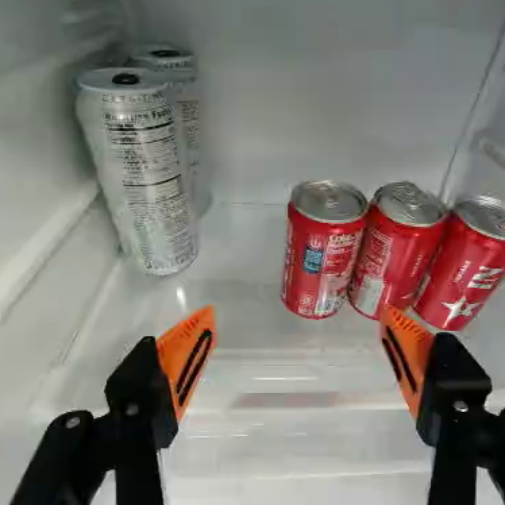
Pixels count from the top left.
Q1. If the red soda can at (407, 216) tows the silver can at (124, 108) behind it, which way is the pair heading in the image, right or left?
A1. right

Q2. If a banner gradually covered the image from the bottom up, which of the red soda can at (407, 216) or the silver can at (124, 108) would be hidden first?
A2. the red soda can

Q3. Along the image's horizontal, which way should someone push the silver can at (124, 108) to move it toward the red soda can at (407, 216), right or left?
A3. right

